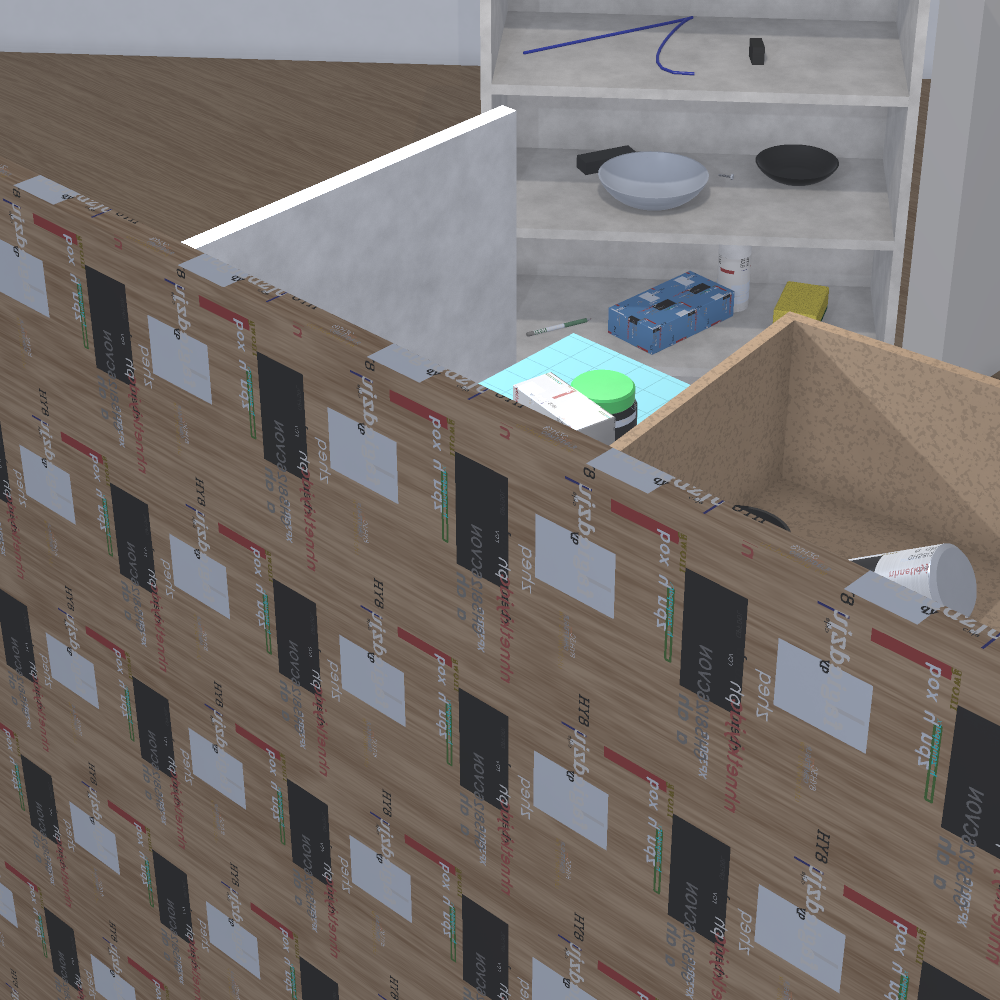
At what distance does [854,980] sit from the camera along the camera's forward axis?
3.656ft

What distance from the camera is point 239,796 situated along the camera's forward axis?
4.842 feet

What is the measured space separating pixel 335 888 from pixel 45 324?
0.40 meters

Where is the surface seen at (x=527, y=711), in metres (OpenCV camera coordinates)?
(0.015, 0.114, 1.214)

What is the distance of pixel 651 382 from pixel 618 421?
1.013ft

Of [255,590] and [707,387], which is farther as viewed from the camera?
[707,387]

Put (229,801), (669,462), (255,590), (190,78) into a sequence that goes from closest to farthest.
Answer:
1. (255,590)
2. (229,801)
3. (669,462)
4. (190,78)

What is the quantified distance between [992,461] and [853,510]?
0.509ft

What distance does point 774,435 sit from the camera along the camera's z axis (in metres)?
2.06

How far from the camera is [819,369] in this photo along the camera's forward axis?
6.644 feet

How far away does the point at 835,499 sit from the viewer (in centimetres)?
207.7

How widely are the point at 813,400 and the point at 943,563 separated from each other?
0.29 metres

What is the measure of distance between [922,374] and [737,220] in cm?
160.3

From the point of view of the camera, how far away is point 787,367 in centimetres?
203.9

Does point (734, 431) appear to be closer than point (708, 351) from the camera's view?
Yes

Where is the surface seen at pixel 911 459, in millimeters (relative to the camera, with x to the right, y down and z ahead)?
(366, -36, 2007)

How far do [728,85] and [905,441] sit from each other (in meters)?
1.49

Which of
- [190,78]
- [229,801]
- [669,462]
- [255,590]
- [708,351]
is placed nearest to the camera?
[255,590]

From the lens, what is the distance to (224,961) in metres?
1.59

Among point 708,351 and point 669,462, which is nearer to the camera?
point 669,462

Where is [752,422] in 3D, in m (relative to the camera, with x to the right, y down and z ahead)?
(0.226, -0.069, 2.017)

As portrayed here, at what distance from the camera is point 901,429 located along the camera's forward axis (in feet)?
6.56

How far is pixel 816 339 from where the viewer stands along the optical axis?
201.2cm
